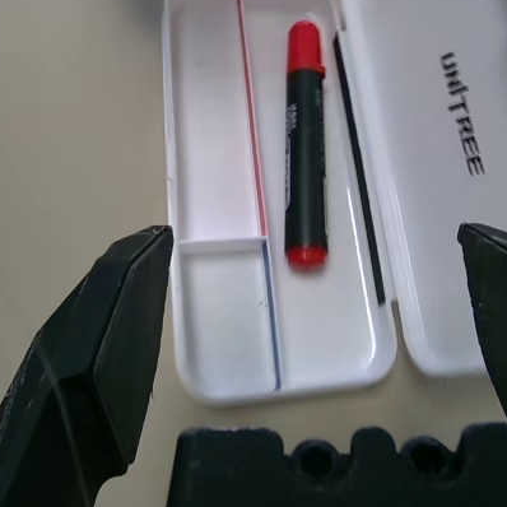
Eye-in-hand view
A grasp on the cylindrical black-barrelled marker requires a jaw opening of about 0.017 metres.
